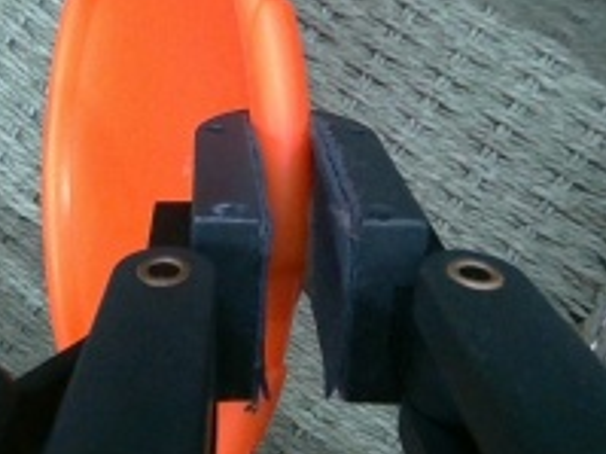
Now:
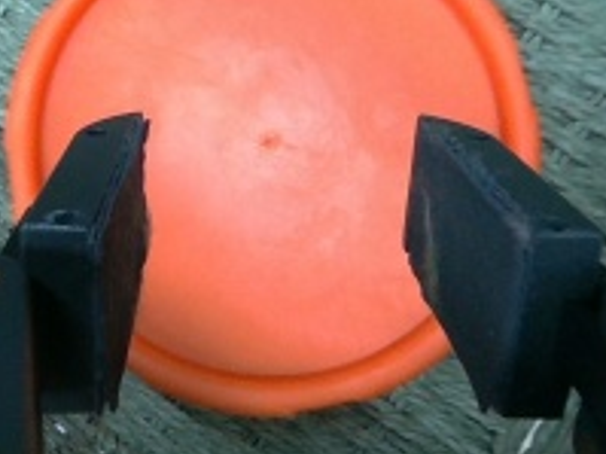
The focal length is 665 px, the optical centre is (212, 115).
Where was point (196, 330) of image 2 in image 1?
hidden
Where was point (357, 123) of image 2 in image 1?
hidden
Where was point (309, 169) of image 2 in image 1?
hidden
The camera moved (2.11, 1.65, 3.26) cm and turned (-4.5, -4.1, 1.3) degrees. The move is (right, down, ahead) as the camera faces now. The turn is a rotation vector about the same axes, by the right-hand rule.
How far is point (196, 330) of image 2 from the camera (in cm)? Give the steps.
In image 1: hidden, so can't triangulate
Estimated depth ~ 19.1 cm
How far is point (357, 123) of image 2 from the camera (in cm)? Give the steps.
In image 1: hidden, so can't triangulate
Estimated depth ~ 19.4 cm
